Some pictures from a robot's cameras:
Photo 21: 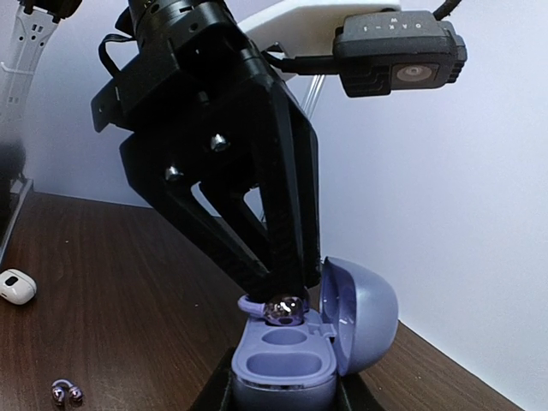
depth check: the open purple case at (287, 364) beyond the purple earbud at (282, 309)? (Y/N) N
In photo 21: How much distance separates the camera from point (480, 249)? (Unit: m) 0.489
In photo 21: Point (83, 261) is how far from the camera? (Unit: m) 0.370
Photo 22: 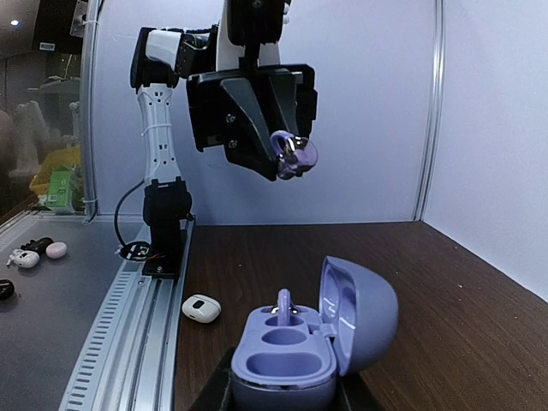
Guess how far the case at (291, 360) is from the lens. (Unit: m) 0.066
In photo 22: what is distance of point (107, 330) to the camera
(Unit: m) 0.327
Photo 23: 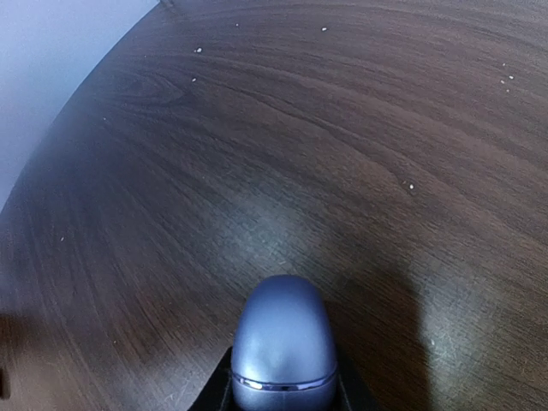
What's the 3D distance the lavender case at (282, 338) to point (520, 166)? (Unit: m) 0.130
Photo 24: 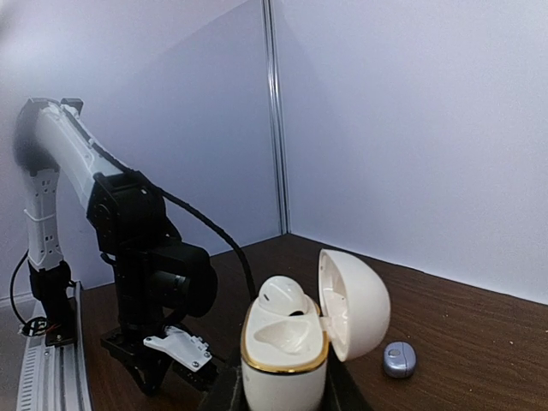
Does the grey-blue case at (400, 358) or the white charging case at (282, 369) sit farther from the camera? grey-blue case
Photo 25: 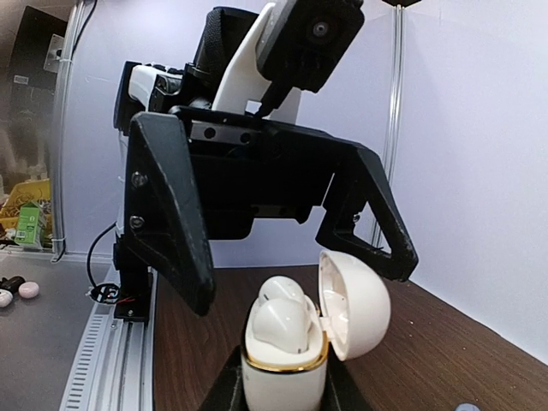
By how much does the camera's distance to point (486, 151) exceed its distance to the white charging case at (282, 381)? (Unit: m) 0.540
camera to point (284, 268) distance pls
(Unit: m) 0.815
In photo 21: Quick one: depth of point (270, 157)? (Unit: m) 0.090
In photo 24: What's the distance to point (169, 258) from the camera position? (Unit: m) 0.265
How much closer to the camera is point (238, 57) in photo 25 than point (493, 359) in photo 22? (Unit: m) 0.166
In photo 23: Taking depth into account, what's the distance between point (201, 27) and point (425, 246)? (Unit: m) 0.339
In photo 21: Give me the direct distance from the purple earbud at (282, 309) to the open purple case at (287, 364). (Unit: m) 0.025
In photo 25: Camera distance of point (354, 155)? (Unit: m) 0.159
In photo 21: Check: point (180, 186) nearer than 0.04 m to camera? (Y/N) N
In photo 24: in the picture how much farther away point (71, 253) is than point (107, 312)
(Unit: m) 0.125
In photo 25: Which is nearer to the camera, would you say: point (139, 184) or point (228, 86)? point (139, 184)
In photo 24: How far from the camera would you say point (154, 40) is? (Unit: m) 0.711
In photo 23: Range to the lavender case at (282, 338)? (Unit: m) 0.072
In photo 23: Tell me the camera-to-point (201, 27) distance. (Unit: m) 0.302
